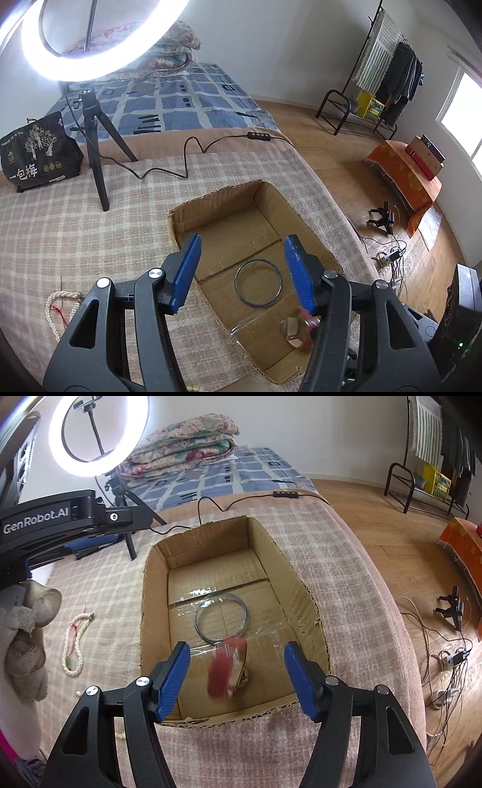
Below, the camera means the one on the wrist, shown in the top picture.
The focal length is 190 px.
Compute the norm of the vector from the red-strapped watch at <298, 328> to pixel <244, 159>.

14.0 in

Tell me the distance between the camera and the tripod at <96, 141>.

8.7 in

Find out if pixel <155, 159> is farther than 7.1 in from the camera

Yes

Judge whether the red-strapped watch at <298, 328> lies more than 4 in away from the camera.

Yes

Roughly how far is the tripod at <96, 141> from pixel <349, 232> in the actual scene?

19.6 in

